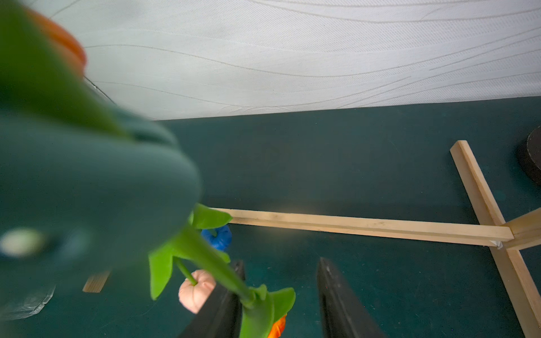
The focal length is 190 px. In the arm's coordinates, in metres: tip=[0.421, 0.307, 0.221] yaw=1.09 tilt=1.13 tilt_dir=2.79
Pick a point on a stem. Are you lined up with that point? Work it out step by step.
Stem: at (228, 282)
Going straight down, the gripper lands at: (315, 301)
Gap right in the image ≈ -0.011 m
Gap up in the image ≈ -0.008 m, after correcting for the viewing angle (in raw pixels, the point is above the landing spot)
Image right, in the arm's axes = (cos(yaw), sin(yaw)) = (cos(1.09), sin(1.09)) = (0.462, 0.887)
Image up, in the arm's axes = (-sin(yaw), cos(yaw)) = (-0.887, 0.462)
Move = gap right × image right + gap up × image up = -0.011 × (0.462, 0.887) + (-0.008) × (-0.887, 0.462) = (0.002, -0.013) m
New position = tip + move = (0.421, 0.307) + (0.002, -0.013) = (0.423, 0.294) m
Length of the move = √(0.002² + (-0.013)²) = 0.013 m
Lined up (within 0.02 m)? 0.013 < 0.02, so yes
